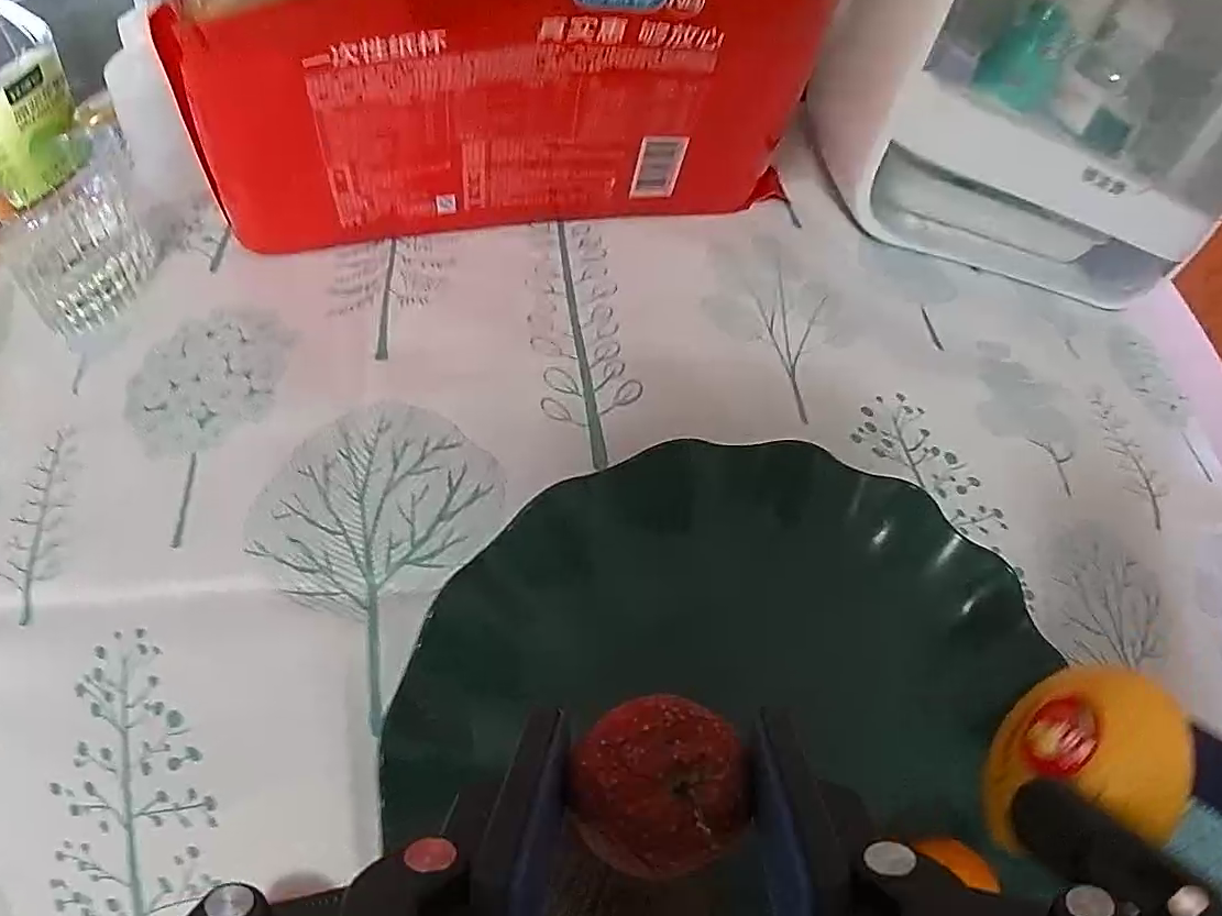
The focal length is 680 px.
Work out the camera-relative left/right, up/down and forward/back move that takes the small red fruit seen at [654, 779] to the spot where the white container seen at [991, 85] is. (in centimetres) Count left and down and forward as positive.
=> (-16.5, -26.5, 13.1)
Quick one: the small red fruit seen at [654, 779] narrower than 1 cm?
=> no
